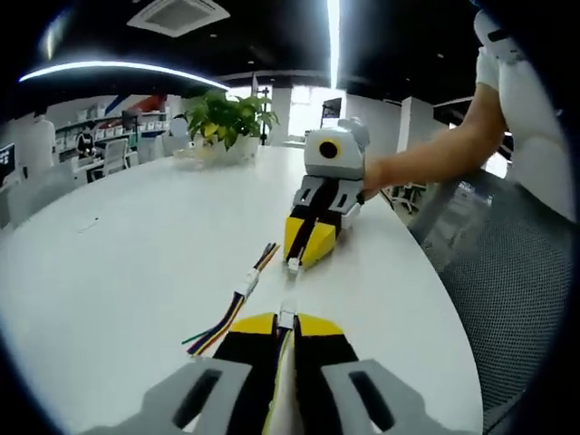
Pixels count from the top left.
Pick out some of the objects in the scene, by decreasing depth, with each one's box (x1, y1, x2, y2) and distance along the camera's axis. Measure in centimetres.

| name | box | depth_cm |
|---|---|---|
| gray mesh office chair | [136, 138, 157, 164] | 147.8 |
| gray mesh office chair | [162, 136, 189, 157] | 118.8 |
| green potted plant | [186, 90, 279, 160] | 57.7 |
| multicolored wire harness | [181, 243, 280, 356] | 11.4 |

